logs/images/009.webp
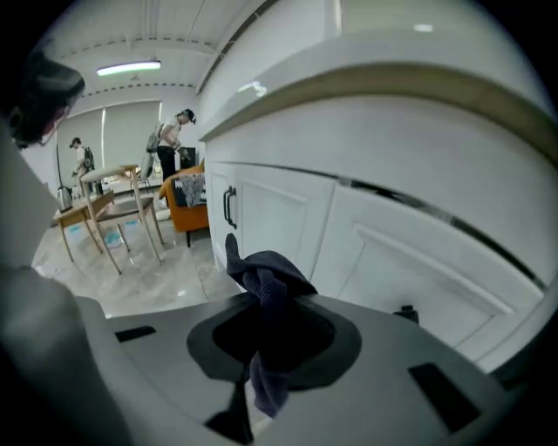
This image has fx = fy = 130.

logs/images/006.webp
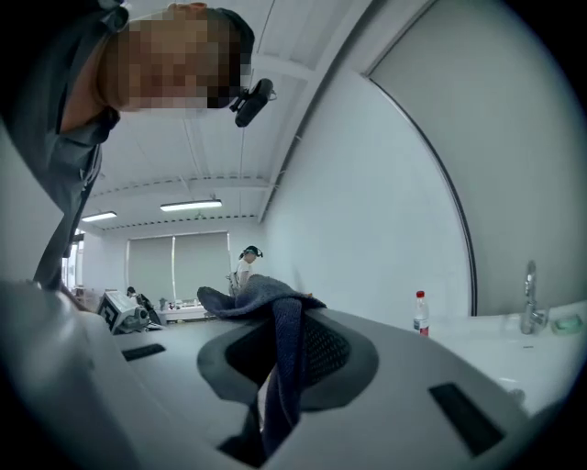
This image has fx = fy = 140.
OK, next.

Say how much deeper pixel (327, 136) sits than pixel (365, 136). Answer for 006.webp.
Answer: 0.328 m.
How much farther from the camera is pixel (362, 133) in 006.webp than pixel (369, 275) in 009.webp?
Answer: 0.589 m.
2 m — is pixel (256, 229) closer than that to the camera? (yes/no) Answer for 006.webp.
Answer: No.
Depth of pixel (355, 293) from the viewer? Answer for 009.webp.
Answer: 0.151 m.
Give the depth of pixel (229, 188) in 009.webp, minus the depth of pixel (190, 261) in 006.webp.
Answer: -2.934 m.
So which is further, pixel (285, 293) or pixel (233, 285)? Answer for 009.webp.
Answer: Pixel (233, 285).
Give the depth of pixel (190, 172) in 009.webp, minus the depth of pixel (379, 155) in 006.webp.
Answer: 0.510 m.
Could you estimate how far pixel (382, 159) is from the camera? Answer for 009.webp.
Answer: 0.100 m.
